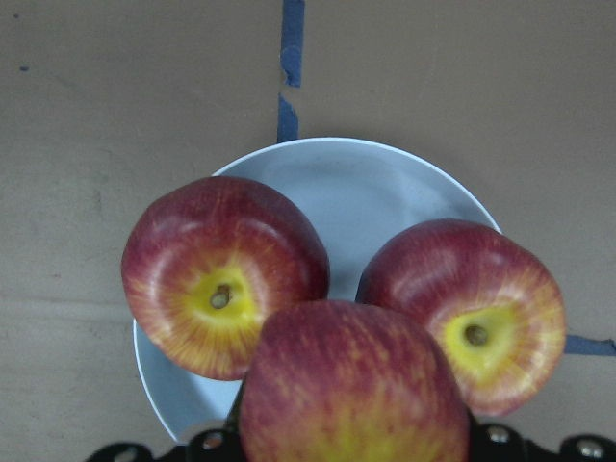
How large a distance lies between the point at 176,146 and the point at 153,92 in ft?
0.09

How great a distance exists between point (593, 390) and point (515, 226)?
0.10m

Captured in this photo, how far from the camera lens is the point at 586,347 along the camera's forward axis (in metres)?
0.23

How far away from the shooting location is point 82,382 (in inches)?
9.14

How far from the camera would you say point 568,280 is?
22.0 centimetres

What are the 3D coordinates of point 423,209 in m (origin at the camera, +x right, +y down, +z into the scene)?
(0.054, -0.011, 0.210)

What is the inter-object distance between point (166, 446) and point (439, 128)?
0.564 feet

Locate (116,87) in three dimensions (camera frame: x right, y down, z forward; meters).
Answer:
(-0.090, -0.068, 0.210)

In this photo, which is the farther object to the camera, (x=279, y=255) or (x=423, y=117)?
(x=423, y=117)

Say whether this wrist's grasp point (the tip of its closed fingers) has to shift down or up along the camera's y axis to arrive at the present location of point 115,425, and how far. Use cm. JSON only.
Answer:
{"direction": "down", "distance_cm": 4.4}

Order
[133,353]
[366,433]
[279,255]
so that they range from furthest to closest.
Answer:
[133,353] > [279,255] > [366,433]

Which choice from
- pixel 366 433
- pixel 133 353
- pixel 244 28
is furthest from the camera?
pixel 133 353

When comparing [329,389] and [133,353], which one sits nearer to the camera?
[329,389]

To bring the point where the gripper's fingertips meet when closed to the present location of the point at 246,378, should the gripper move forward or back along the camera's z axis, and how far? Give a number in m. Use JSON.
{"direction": "back", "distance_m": 0.037}

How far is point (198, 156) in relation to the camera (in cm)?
21.4

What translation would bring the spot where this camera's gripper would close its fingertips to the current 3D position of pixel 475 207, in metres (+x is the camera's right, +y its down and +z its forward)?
(0.060, -0.069, 0.034)

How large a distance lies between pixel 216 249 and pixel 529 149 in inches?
6.12

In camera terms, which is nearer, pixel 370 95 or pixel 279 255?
pixel 279 255

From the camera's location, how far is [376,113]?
209 mm

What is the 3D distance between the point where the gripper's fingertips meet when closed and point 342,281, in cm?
6.7

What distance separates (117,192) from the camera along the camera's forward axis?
0.712 feet

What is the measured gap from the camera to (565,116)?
8.19 inches

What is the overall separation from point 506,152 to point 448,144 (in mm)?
28

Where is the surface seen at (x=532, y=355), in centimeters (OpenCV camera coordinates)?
(7.6, 4.2, 15.1)

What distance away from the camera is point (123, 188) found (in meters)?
0.22

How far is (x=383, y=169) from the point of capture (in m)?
0.20

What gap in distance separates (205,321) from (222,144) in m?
0.09
